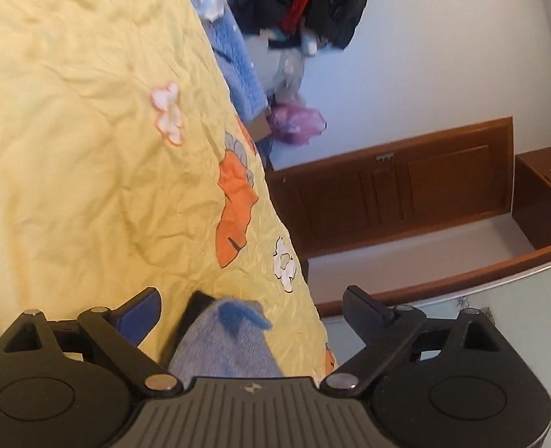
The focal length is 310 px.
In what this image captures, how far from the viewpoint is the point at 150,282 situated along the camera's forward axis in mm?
226

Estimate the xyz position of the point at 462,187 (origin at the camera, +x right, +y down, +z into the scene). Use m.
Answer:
(1.544, -0.289, 2.186)

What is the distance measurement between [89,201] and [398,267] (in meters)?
2.460

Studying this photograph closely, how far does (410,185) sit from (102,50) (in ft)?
7.828

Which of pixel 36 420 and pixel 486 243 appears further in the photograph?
pixel 486 243

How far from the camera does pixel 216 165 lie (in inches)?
14.17

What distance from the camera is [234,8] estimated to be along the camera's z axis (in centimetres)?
107.1

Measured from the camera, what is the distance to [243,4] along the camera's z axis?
3.448ft

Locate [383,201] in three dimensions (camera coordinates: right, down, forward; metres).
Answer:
(0.861, -0.174, 2.357)

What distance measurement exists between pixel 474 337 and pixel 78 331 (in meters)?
0.123

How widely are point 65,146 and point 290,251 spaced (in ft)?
1.548

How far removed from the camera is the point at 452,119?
1911mm

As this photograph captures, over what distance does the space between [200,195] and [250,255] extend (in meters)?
0.131

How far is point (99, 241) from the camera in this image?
0.595 ft

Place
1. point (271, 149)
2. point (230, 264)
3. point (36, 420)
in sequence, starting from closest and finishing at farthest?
point (36, 420) → point (230, 264) → point (271, 149)

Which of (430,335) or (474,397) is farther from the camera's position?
(430,335)

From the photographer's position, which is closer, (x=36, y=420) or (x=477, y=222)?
(x=36, y=420)

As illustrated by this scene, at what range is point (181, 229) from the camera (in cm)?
27.8

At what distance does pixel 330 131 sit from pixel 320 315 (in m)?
1.283

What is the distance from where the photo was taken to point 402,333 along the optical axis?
81 millimetres

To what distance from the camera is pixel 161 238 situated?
249mm

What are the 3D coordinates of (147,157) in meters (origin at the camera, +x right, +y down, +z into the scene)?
(-0.107, -0.056, 0.240)

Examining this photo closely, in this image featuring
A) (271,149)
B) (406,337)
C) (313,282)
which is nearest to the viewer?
(406,337)
